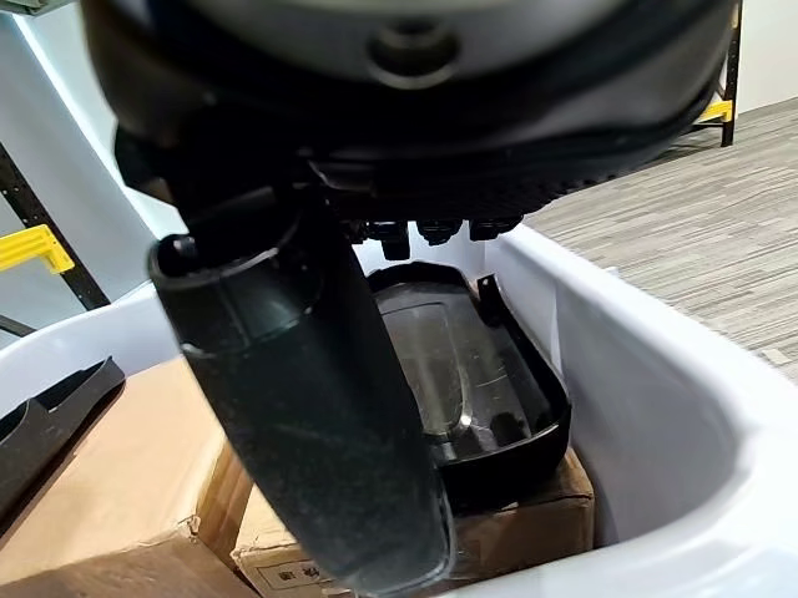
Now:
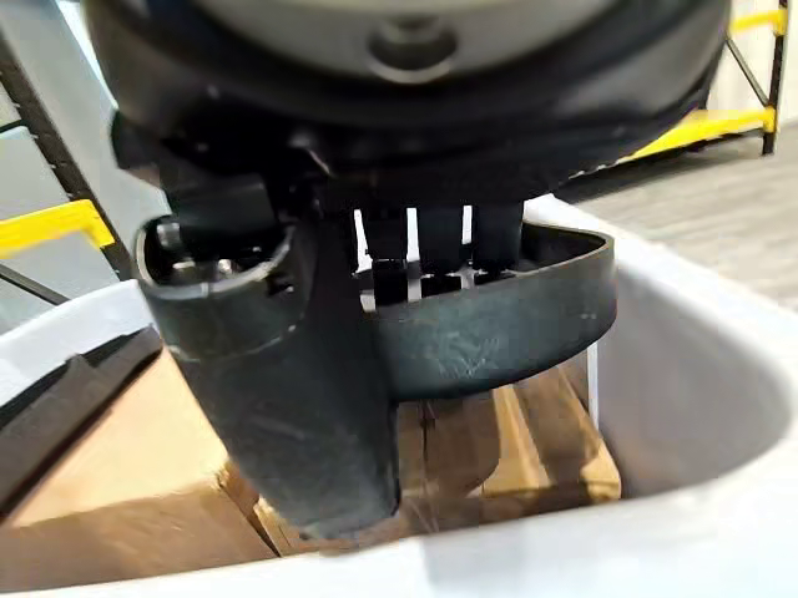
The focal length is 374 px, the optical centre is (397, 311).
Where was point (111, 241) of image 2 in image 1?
[72, 265]
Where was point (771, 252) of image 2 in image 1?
[734, 240]
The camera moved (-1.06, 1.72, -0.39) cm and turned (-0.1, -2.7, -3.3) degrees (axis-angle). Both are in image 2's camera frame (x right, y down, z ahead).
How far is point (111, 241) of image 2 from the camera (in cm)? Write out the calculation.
In image 1: (72, 265)
Lens distortion: small
With the camera's turn undone = (72, 265) rotated by (0.1, 2.7, 3.3) degrees = (105, 249)
Parallax in y = 249 - 241 = 8 px, too small to triangulate
Depth by eye ≈ 80.0 cm
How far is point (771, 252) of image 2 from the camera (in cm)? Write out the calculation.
In image 1: (734, 240)
Lens distortion: small
With the camera's turn undone = (734, 240) rotated by (0.1, 2.7, 3.3) degrees = (771, 257)
Parallax in y = 257 - 252 = 5 px, too small to triangulate
Depth by eye ≈ 97.7 cm
